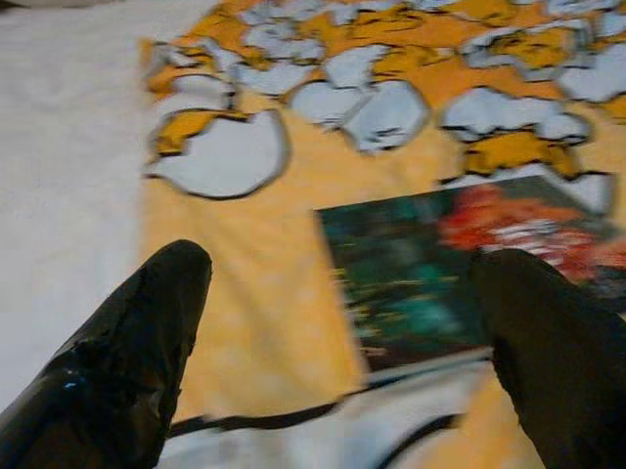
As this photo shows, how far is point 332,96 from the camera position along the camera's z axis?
0.453 meters

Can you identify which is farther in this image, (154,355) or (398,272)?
(398,272)

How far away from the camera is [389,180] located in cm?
32.6

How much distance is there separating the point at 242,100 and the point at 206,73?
0.254ft

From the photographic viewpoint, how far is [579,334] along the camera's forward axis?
6.5 centimetres

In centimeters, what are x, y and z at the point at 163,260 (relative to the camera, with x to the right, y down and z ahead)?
(-3.2, 0.6, 8.5)

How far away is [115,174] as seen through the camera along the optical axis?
41.8 centimetres

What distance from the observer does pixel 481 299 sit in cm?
9.5

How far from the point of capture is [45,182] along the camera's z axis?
424 mm

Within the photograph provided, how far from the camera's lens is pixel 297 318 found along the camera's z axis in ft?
0.778

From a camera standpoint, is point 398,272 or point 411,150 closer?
point 398,272

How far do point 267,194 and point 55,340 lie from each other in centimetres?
18.2

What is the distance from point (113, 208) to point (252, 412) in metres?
0.274

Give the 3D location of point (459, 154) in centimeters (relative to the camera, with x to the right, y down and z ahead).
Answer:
(13.0, -7.0, 35.2)

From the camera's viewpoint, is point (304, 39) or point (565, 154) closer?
point (565, 154)

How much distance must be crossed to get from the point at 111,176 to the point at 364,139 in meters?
0.265

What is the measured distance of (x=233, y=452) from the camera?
0.173 metres

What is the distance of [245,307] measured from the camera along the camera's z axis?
0.228 metres

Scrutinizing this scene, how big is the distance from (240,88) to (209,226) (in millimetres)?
201

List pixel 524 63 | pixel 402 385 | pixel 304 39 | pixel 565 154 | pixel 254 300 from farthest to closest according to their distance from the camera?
pixel 304 39
pixel 524 63
pixel 565 154
pixel 254 300
pixel 402 385

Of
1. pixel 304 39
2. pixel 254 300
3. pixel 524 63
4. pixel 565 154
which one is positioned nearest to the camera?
pixel 254 300

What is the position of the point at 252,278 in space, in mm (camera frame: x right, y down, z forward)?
(-37, 28, 249)

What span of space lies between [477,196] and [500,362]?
0.237 m
